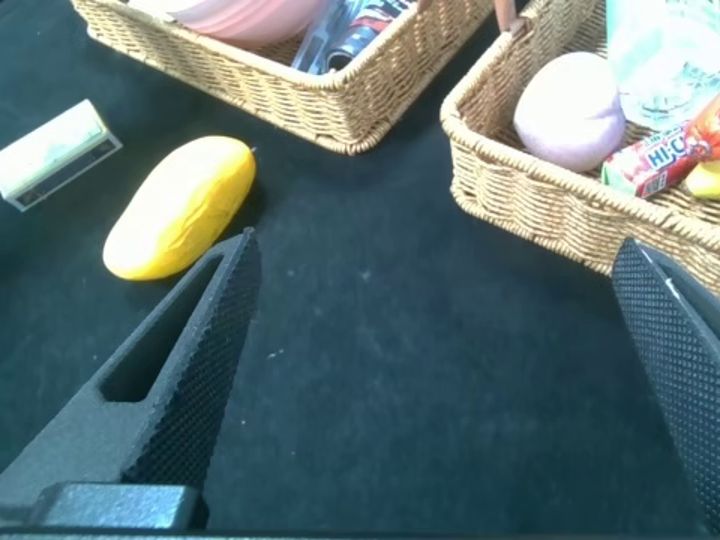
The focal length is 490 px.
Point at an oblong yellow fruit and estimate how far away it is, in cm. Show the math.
Location: (195, 188)
Endpoints: (129, 278), (233, 140)
Size in pixels = √((233 - 129)² + (278 - 140)²) = 173 px
True size ≈ 11.3 cm
Distance from the camera = focal length · true size / size in pixels = 490 · 11.3 / 173 = 32.0 cm
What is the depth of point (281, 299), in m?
0.31
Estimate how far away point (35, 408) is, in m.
0.30
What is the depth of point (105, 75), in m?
0.47
